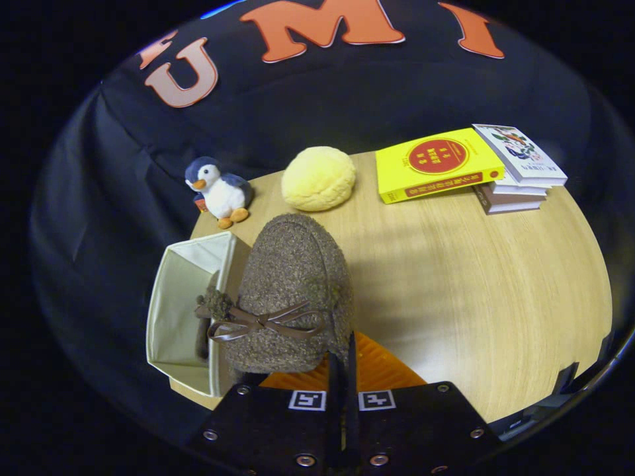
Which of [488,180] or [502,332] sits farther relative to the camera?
[488,180]

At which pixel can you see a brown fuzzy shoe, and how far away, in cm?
(292, 297), 12.3 cm

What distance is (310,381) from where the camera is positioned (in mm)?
82

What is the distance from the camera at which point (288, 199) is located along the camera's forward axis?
1.518ft

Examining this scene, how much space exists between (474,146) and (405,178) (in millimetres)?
192

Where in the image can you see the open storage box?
(179, 311)

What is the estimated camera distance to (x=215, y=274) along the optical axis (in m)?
0.44

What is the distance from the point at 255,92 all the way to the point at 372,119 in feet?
1.19

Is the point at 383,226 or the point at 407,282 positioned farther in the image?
the point at 383,226

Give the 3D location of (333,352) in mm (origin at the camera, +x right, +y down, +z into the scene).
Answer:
(7, 73, 106)

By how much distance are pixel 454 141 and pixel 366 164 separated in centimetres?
24.6

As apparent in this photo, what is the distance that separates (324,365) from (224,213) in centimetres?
55.7

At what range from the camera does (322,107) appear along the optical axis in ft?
1.70

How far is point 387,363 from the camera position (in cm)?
9.3

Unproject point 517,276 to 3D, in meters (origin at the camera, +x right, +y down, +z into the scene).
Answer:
(0.353, 0.076, 0.258)

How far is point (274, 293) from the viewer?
0.13 metres

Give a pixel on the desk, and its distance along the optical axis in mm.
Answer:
(477, 277), 295 mm

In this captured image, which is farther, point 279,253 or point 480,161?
point 480,161

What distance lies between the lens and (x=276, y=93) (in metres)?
0.49

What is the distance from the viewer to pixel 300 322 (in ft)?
0.37
